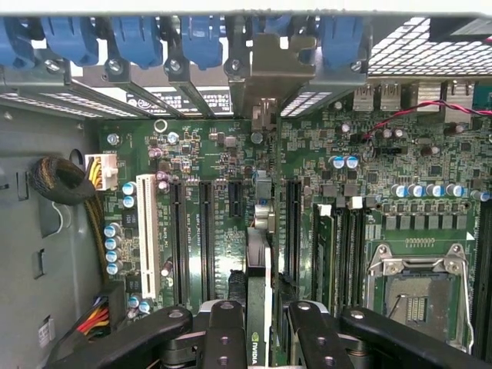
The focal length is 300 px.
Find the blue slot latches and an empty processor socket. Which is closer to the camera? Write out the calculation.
Blue slot latches: at (139, 34), depth ≈ 8.6 cm
Empty processor socket: at (411, 295), depth ≈ 22.6 cm
Depths: 8.6 < 22.6
Answer: blue slot latches
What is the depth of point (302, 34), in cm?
9.7
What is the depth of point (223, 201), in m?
0.217
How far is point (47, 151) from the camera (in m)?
0.166
